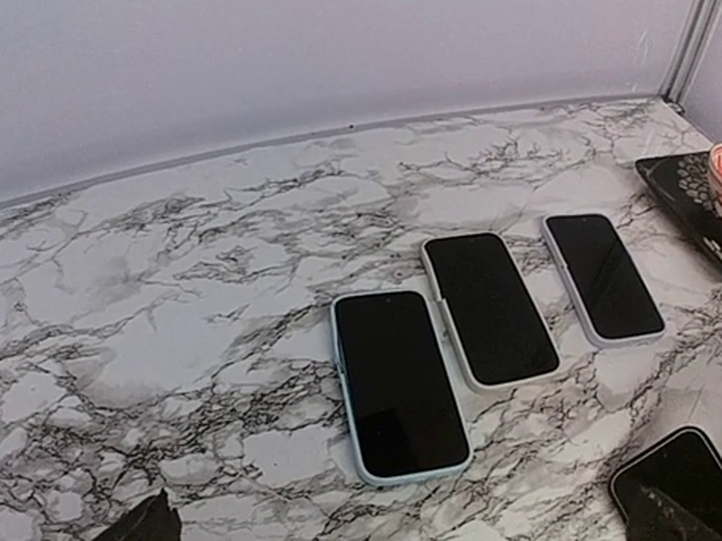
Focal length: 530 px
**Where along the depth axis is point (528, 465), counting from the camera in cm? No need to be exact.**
33 cm

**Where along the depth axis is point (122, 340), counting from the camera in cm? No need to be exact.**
39 cm

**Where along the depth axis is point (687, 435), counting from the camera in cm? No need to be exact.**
32 cm

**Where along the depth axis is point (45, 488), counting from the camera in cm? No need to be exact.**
30 cm

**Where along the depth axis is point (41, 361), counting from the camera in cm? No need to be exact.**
37 cm

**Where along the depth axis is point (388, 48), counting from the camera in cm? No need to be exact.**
56 cm

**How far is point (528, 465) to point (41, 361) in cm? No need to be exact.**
37 cm

